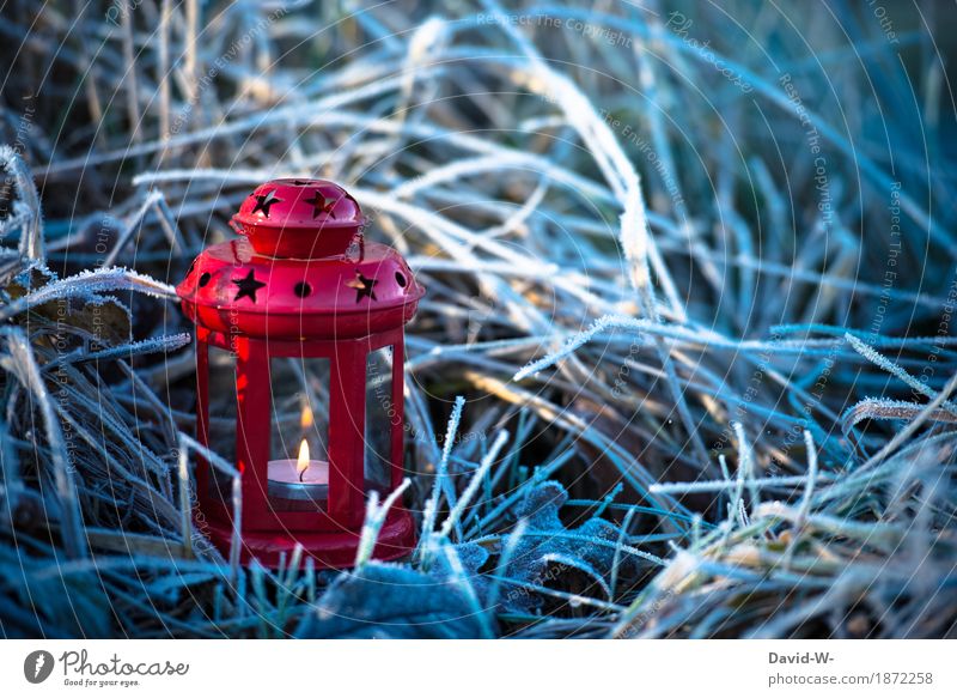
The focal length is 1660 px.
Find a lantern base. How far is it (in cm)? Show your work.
Location: (318, 544)
Edge pixels: (213, 544), (414, 541)
Size in the image = sqrt((414 - 213)^2 + (544 - 541)^2) = 201 px
Real size ≈ 11.0 cm
Distance from the camera = focal length * real size / size in the image = 1660 * 11.0 / 201 = 90.8 cm
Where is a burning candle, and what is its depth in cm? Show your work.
Location: (299, 477)
Edge pixels: (269, 478), (328, 477)
Size in the image = sqrt((328 - 269)^2 + (478 - 477)^2) = 59 px
Real size ≈ 3.3 cm
Distance from the camera = focal length * real size / size in the image = 1660 * 3.3 / 59 = 92.8 cm
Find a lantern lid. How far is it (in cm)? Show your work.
Location: (299, 219)
Edge pixels: (232, 218), (365, 219)
Size in the image = sqrt((365 - 232)^2 + (219 - 218)^2) = 133 px
Real size ≈ 7.0 cm
Distance from the camera = focal length * real size / size in the image = 1660 * 7.0 / 133 = 87.4 cm
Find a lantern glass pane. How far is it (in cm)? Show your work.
Location: (221, 418)
Edge pixels: (221, 350), (221, 498)
Size in the image = 498 - 350 = 148 px
Real size ≈ 9.6 cm
Distance from the camera = focal length * real size / size in the image = 1660 * 9.6 / 148 = 107.7 cm
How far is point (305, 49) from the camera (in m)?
1.39
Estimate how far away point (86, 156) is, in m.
1.18
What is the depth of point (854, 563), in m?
0.82
